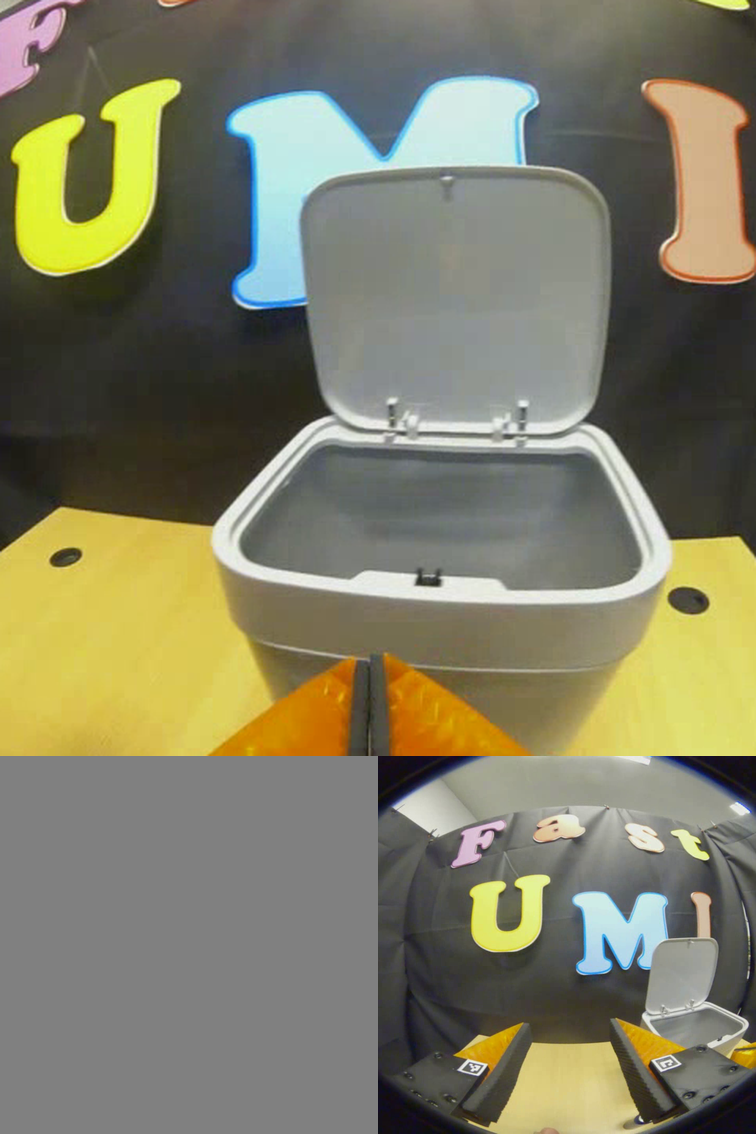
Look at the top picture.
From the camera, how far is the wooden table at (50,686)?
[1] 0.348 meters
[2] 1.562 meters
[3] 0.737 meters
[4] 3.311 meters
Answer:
[1]
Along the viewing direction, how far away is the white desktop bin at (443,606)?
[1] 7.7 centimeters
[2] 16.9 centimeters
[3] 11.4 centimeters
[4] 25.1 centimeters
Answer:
[2]
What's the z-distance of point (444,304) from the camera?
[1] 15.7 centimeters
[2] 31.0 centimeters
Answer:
[2]
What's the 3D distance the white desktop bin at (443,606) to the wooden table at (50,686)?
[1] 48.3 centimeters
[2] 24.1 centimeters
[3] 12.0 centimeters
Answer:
[1]
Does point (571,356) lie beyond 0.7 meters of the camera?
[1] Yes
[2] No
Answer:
[2]
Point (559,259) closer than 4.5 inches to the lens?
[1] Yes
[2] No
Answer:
[2]
